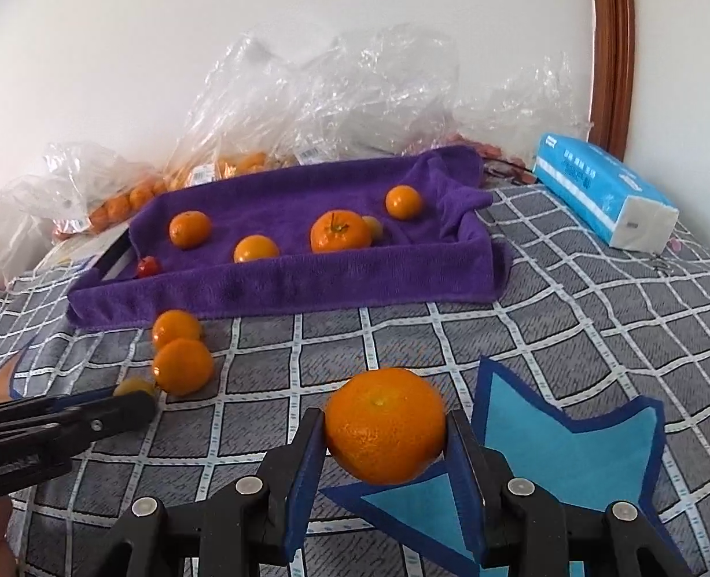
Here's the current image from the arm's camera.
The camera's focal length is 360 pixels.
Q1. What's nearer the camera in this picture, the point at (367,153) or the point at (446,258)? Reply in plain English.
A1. The point at (446,258).

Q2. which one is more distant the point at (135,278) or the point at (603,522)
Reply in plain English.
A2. Looks like the point at (135,278).

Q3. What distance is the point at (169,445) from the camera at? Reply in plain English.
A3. Its depth is about 15.2 cm.

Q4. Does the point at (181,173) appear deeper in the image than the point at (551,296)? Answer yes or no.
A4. yes

